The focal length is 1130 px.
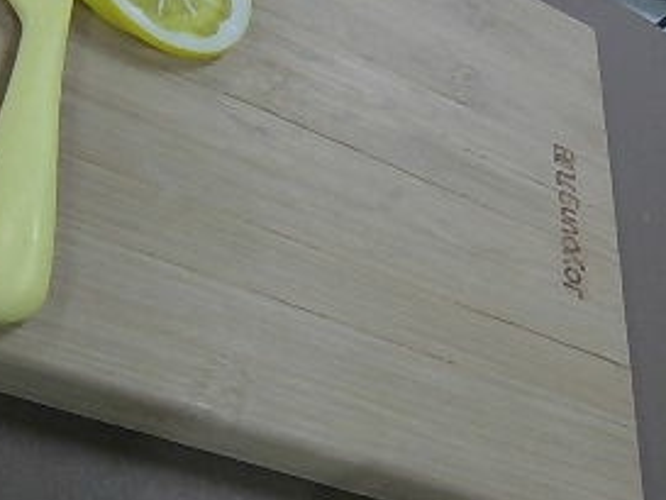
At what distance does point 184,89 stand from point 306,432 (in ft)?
0.365

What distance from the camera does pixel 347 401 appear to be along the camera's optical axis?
319 millimetres

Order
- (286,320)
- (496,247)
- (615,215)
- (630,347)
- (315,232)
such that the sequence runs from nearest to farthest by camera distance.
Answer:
(286,320) → (315,232) → (496,247) → (630,347) → (615,215)

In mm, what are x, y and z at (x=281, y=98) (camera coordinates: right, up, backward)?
(-16, 49, -366)

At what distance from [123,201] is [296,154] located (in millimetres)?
63

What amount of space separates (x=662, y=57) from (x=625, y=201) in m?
0.112

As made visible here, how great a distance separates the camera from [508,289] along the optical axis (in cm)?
37.3

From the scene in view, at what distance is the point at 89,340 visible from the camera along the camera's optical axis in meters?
0.290

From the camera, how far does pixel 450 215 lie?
0.377 meters

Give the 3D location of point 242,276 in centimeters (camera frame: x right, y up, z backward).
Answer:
(-2.5, -0.7, -32.2)

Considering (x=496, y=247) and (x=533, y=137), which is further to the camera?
(x=533, y=137)

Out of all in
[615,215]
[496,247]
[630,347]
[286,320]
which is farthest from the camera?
[615,215]

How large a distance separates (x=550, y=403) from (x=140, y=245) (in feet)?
0.447

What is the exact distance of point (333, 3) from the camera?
403 mm

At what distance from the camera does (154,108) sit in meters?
0.337

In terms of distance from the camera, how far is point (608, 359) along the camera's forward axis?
1.242 ft

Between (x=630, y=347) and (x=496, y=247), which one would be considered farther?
(x=630, y=347)

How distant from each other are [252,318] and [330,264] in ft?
0.113

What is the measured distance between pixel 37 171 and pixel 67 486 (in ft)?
0.254

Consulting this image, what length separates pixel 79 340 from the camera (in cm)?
28.8

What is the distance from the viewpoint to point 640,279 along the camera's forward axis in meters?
0.436

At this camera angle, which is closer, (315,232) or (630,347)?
(315,232)

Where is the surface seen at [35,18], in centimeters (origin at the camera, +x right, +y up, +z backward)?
(-8.2, 6.5, -32.4)
